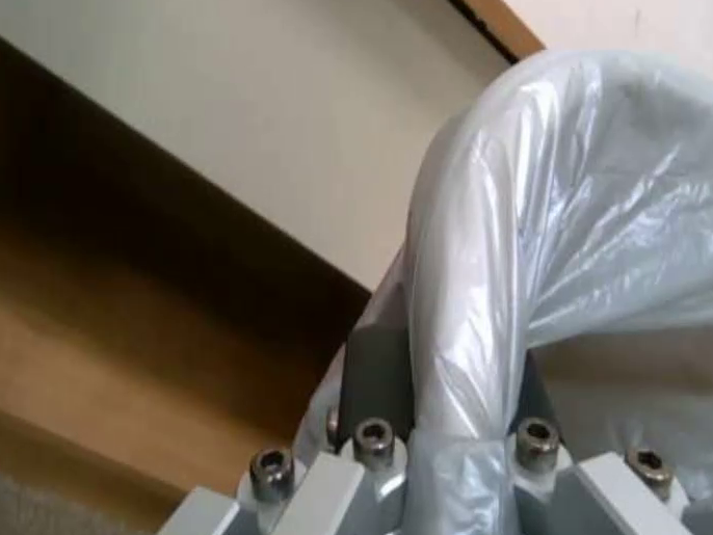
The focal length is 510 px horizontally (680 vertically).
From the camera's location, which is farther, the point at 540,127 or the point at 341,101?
the point at 341,101

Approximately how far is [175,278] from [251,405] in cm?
14.1

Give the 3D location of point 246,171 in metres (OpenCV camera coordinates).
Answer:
(-0.066, -0.043, 0.313)

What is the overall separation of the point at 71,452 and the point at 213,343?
171 millimetres

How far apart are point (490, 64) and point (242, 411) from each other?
0.35m

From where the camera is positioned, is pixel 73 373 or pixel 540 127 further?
pixel 73 373

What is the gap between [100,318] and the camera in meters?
0.48

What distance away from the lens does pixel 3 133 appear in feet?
1.53

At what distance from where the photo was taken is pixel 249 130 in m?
0.30

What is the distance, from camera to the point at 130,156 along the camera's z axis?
59.0cm

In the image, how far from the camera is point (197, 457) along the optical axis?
450 mm

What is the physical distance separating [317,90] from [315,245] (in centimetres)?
7.7

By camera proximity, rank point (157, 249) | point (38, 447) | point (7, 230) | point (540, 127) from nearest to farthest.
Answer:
point (540, 127)
point (38, 447)
point (7, 230)
point (157, 249)

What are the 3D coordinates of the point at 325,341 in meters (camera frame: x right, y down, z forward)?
(-0.039, 0.071, 0.647)

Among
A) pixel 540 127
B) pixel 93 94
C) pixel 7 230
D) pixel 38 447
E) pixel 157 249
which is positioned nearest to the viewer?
pixel 540 127

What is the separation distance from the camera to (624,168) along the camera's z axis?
0.14 m

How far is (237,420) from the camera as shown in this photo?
0.50 metres

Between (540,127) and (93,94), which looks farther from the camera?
(93,94)

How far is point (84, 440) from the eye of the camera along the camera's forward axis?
40.0cm

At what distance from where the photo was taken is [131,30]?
0.28 m

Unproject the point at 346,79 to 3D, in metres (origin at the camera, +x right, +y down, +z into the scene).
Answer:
(-0.005, -0.081, 0.296)

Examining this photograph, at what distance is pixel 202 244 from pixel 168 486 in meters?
0.27

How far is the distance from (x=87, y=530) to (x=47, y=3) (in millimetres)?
313
